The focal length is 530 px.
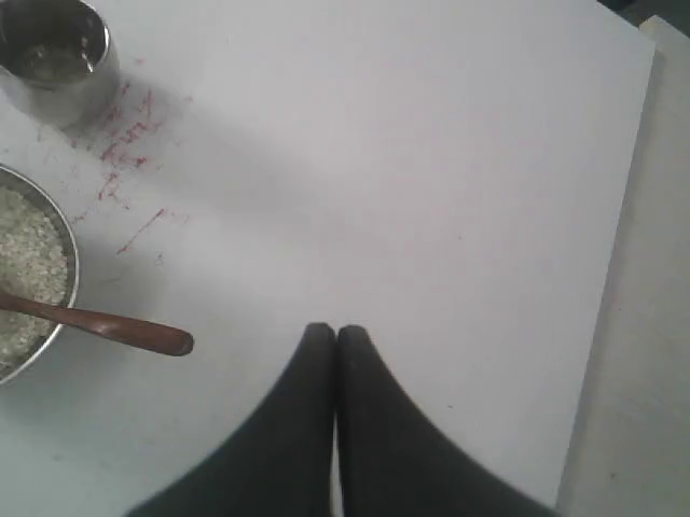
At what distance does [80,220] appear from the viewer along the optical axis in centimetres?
38.8

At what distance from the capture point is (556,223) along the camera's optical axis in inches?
21.51

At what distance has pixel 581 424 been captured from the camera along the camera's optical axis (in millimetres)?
509

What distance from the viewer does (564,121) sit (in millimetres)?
581

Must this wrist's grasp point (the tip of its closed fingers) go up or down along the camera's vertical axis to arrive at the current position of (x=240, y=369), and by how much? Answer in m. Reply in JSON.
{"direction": "down", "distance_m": 0.070}

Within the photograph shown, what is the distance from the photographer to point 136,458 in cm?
36.6

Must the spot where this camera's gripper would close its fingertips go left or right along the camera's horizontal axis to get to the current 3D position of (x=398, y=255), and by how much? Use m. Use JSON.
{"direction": "right", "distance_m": 0.049}

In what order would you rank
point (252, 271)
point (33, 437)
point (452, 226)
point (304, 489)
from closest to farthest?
point (304, 489), point (33, 437), point (252, 271), point (452, 226)

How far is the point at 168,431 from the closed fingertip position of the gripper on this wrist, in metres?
0.303

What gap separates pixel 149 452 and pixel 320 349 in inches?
12.82

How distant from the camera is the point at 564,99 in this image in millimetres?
589

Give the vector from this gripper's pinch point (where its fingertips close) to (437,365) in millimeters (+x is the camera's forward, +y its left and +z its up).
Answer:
(343, -82, -81)

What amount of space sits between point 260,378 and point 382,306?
4.67 inches

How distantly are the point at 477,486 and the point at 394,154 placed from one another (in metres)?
0.448

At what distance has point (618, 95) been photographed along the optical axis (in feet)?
2.036

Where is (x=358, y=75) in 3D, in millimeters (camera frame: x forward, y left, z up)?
(501, -14, 150)

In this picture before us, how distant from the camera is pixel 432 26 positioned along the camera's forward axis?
0.546 meters

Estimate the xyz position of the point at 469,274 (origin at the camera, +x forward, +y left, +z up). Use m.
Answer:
(0.495, -0.117, -0.036)

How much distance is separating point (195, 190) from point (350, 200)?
0.132 m

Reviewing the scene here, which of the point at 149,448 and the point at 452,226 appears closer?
the point at 149,448

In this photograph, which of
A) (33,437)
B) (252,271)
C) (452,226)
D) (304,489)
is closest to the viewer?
(304,489)

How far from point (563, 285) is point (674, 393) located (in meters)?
0.171

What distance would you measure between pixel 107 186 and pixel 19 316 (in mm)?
119

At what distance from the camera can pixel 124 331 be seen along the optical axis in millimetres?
303

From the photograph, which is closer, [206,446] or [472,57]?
[206,446]

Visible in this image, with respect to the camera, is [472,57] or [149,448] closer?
[149,448]

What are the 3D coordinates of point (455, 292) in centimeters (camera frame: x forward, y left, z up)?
(48.5, -10.2, -5.2)
